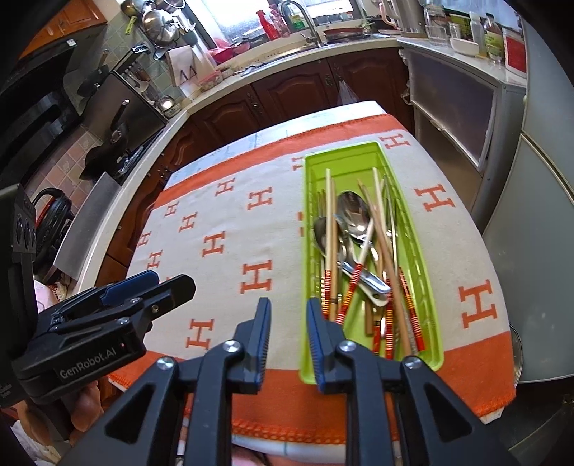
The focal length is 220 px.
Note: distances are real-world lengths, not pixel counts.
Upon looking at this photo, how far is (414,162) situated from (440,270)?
7.31 inches

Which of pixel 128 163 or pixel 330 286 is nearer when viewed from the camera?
pixel 330 286

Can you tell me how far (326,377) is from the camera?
69 millimetres

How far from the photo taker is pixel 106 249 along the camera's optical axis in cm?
44.4

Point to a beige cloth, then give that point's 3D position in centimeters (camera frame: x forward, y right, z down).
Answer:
(230, 244), at (34.1, -9.1, -0.5)

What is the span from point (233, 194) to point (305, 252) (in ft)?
0.826

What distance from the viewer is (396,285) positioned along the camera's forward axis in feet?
0.568

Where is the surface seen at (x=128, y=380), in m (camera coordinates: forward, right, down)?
(0.267, -0.291, 0.245)

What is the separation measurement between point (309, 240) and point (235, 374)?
0.180 metres

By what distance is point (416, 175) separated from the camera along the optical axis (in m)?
0.273

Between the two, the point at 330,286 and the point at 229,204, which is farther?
the point at 229,204

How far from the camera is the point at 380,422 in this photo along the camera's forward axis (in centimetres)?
4.2

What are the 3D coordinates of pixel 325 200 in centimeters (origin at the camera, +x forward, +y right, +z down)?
(30.7, 5.4, -6.7)

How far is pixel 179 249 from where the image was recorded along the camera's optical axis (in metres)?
0.390

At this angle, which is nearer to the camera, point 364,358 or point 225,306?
point 364,358

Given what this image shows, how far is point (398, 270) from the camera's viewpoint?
198 mm

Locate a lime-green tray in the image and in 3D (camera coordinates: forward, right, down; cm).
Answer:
(342, 152), at (30.0, 8.2, -14.2)

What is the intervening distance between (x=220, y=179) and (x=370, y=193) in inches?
13.14

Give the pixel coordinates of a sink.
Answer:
(290, 52)

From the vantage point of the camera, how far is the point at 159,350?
0.284m
